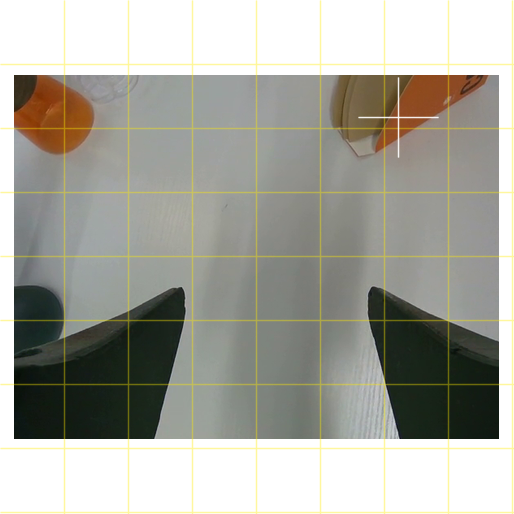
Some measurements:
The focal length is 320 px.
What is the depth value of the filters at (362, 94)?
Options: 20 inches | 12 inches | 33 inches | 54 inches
12 inches
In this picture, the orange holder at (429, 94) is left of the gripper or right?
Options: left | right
right
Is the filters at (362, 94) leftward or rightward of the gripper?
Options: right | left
right
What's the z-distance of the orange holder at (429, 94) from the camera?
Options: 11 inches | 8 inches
11 inches
